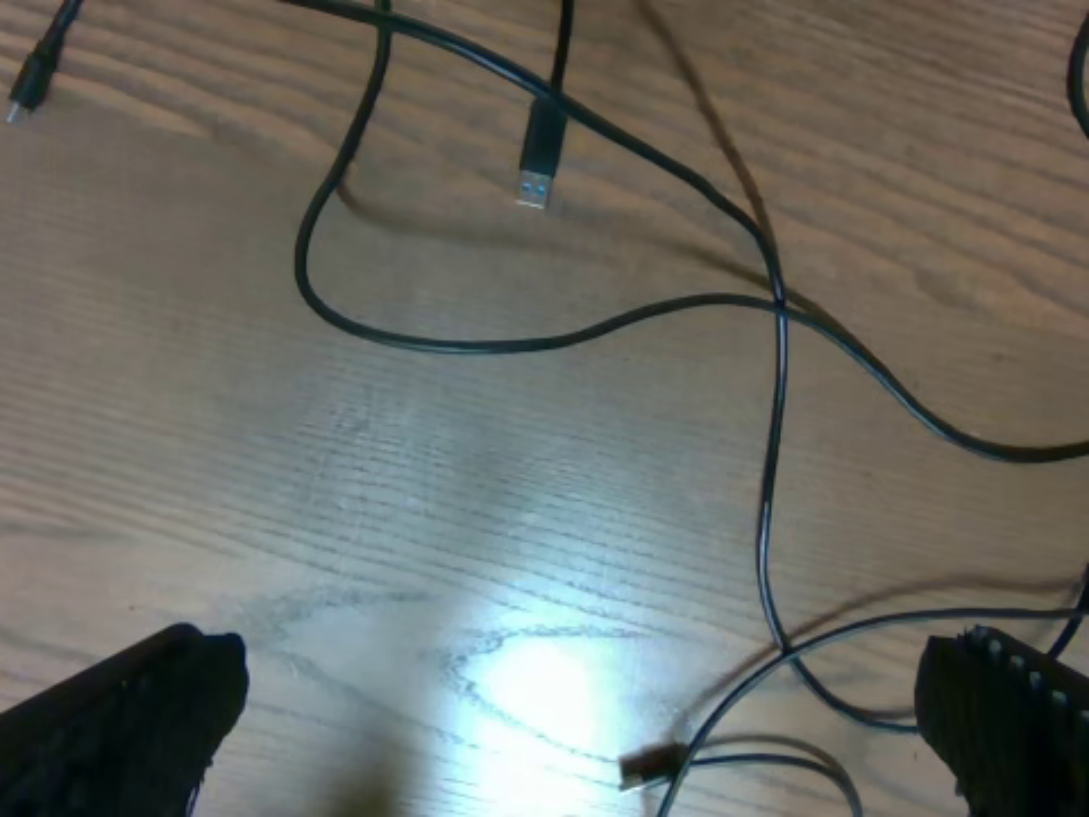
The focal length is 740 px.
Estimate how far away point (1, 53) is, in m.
0.286
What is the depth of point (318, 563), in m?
0.341
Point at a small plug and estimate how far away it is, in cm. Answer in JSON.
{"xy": [547, 121], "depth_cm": 29.7}
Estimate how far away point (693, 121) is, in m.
0.300
